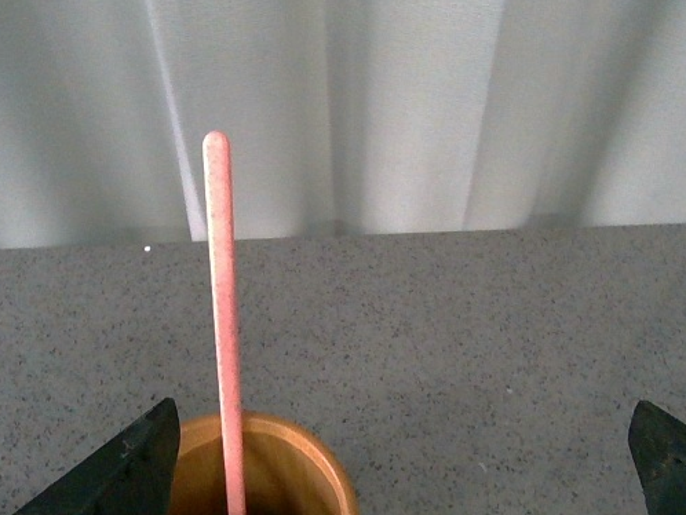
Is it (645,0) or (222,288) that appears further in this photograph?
(645,0)

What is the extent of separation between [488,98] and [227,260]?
0.267m

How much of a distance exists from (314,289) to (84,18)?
23.5 centimetres

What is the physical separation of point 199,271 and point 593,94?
0.323 meters

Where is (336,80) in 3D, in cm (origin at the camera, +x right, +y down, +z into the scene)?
(-0.4, -12.5, 39.5)

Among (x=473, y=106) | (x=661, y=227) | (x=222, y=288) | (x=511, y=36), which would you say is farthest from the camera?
(x=661, y=227)

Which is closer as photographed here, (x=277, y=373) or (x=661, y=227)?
(x=277, y=373)

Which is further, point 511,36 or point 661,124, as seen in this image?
point 661,124

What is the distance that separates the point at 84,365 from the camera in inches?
14.01

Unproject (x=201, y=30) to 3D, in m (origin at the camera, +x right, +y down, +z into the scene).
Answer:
(-0.082, -0.132, 0.328)

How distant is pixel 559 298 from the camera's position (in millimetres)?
402

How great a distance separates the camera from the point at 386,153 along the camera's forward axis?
413mm

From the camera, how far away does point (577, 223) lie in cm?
48.4

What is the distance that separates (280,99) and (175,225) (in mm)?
161

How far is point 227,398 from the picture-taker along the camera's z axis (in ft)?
0.549

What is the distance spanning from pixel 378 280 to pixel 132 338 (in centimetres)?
17.9

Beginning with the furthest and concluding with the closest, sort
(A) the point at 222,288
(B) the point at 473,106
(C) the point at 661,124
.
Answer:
1. (C) the point at 661,124
2. (B) the point at 473,106
3. (A) the point at 222,288

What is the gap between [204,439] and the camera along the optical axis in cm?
17.6

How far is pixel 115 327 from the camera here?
0.380 metres

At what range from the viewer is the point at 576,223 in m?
0.485

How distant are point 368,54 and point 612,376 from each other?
264 millimetres

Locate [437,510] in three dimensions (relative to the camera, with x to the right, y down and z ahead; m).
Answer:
(0.050, 0.135, 0.283)

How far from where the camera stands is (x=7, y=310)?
1.291ft
